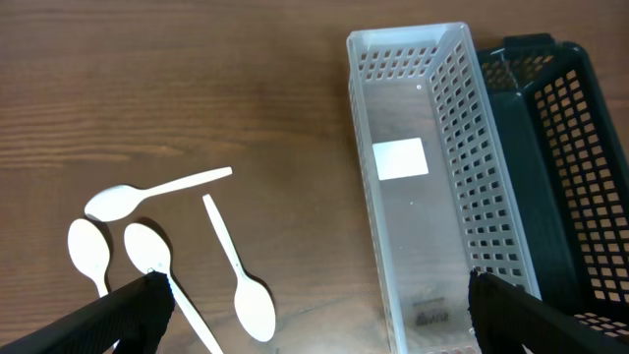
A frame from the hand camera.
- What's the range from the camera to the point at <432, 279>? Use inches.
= 13.9
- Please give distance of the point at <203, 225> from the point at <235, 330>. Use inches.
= 4.6
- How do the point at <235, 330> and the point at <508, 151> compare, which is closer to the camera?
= point at <235, 330>
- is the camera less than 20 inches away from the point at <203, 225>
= yes
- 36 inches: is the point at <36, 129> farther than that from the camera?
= no
